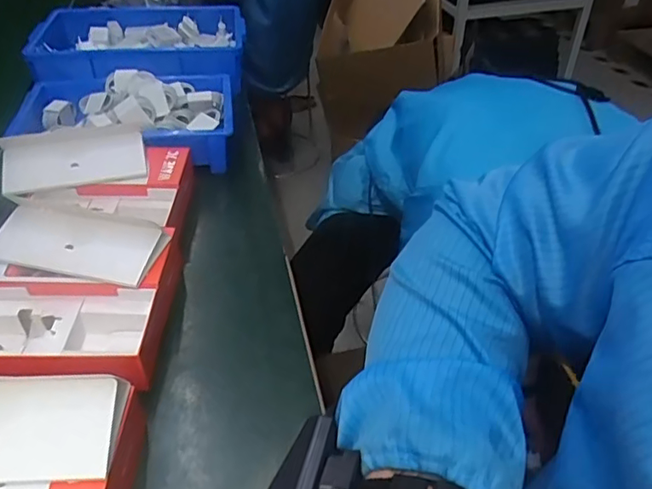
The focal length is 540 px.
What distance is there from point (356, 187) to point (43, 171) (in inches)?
21.95

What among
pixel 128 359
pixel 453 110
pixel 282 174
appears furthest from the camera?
pixel 282 174

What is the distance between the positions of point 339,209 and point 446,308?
722 mm

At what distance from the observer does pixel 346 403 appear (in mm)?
299

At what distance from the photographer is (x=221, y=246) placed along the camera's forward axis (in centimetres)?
66.5

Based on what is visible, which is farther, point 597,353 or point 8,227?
point 8,227

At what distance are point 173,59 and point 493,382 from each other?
846mm

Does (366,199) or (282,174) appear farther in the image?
(282,174)

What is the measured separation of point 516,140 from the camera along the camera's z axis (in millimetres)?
899

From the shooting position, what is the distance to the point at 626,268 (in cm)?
23.8

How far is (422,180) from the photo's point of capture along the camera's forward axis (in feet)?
2.851

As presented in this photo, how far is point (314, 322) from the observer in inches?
41.12

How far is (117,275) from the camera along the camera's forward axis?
543 millimetres

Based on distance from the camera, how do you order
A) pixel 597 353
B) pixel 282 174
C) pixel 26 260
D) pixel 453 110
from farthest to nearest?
1. pixel 282 174
2. pixel 453 110
3. pixel 26 260
4. pixel 597 353

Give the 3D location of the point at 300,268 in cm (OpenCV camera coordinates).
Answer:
(-5.0, 4.8, 105.5)

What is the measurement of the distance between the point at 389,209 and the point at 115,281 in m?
0.601

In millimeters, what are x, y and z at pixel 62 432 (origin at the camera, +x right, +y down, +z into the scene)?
(-191, 136, 387)

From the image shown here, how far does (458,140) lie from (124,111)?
503mm

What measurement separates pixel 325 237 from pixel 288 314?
1.553 feet

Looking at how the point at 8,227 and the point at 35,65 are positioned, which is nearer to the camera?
the point at 8,227

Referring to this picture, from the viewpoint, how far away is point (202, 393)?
0.497m

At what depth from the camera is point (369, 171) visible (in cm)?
101.9

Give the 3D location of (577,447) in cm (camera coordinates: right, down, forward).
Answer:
(12.2, 9.8, 26.3)
